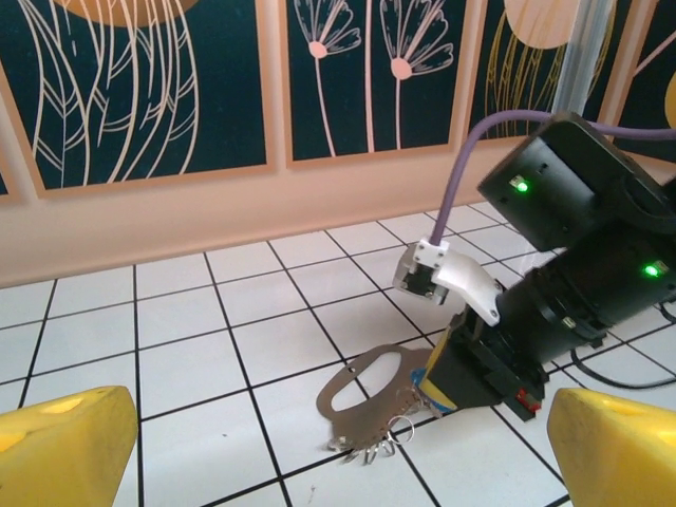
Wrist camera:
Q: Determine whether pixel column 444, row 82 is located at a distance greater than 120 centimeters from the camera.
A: No
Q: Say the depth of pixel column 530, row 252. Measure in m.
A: The camera is 0.645 meters from pixel column 530, row 252.
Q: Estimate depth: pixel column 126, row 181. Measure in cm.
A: That's 59.6 centimeters.
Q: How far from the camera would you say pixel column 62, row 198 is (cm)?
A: Roughly 57.3 centimeters from the viewpoint.
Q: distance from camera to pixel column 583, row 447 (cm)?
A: Roughly 8.2 centimeters from the viewpoint.
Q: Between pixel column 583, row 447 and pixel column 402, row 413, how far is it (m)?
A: Close to 0.311 meters.
